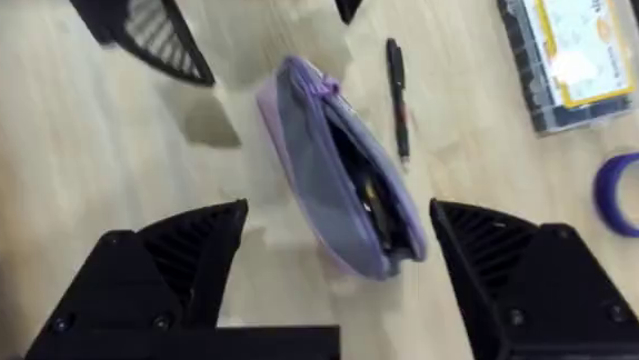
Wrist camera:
Q: Would the spot at 599,132 be farther from the viewpoint than the spot at 276,291?
A: yes
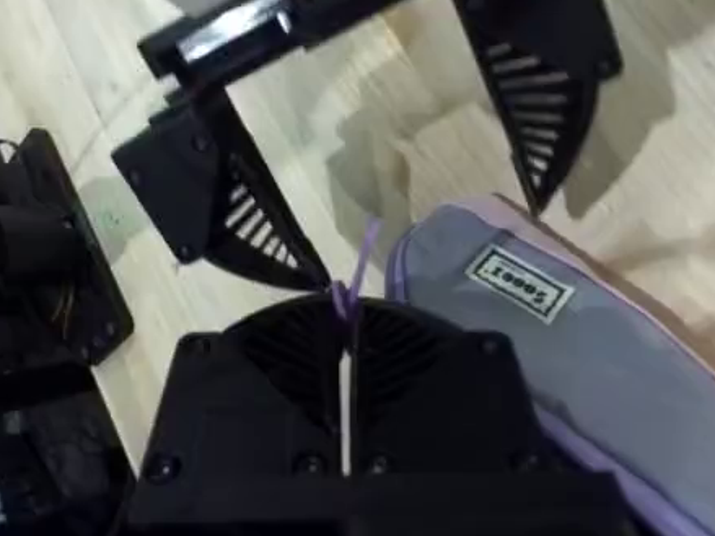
Q: Would the spot at 80,285 be farther from the viewpoint than the spot at 380,274?
A: yes
